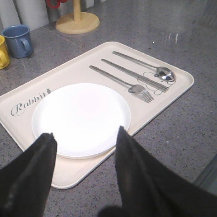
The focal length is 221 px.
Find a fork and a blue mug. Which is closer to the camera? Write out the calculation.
Fork: at (137, 88), depth ≈ 48.3 cm
Blue mug: at (18, 40), depth ≈ 57.9 cm
Depths: 48.3 < 57.9
Answer: fork
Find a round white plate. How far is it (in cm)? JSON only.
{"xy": [81, 118], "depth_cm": 42.6}
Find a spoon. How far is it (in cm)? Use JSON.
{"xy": [164, 73], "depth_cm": 50.8}
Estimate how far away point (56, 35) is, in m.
0.711
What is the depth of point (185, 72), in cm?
49.6
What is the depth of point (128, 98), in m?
0.465
